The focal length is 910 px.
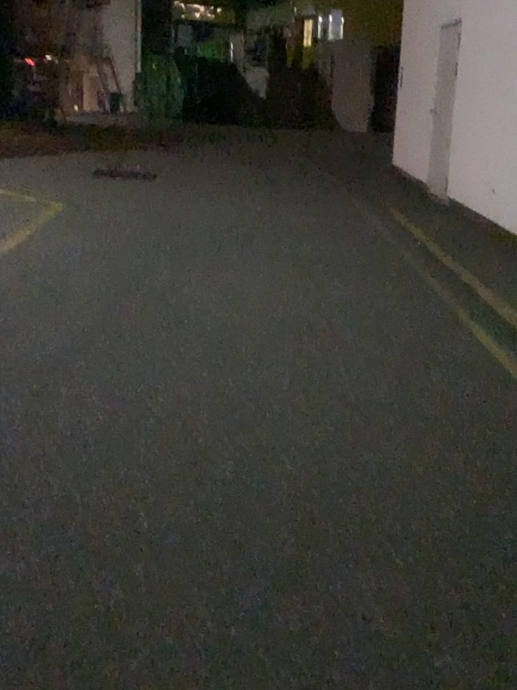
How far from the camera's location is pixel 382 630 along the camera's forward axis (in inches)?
98.1

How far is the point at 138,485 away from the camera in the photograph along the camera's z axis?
10.7 ft

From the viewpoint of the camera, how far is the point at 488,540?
3.02m

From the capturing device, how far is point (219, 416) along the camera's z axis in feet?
12.9

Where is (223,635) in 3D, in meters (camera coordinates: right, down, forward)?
(-0.09, 0.75, 2.43)

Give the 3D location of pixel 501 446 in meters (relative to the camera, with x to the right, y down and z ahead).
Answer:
(1.02, 0.42, 3.81)

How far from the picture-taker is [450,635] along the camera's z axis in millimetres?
2494

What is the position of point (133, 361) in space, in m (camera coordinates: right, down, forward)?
(-0.63, 0.08, 4.61)

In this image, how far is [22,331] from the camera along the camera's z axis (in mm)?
4930

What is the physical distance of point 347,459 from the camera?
141 inches

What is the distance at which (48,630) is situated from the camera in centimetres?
241

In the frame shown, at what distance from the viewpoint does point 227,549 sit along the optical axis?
2.85 meters
